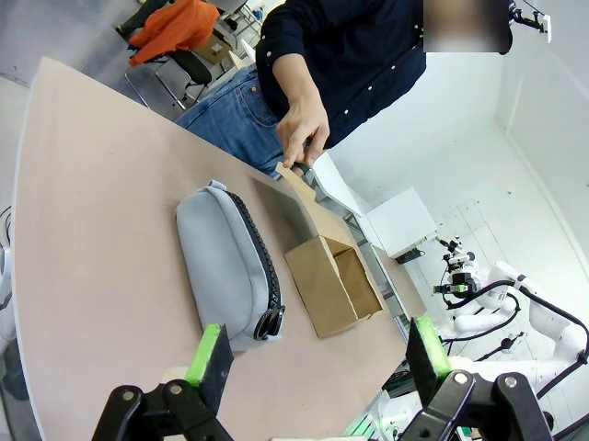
* **the pouch near (222,266) - width:** 10.0 cm
* **the pouch near (222,266) longest dimension:** 20.6 cm
* **sensor-to-box near (322,289) distance:** 61.9 cm
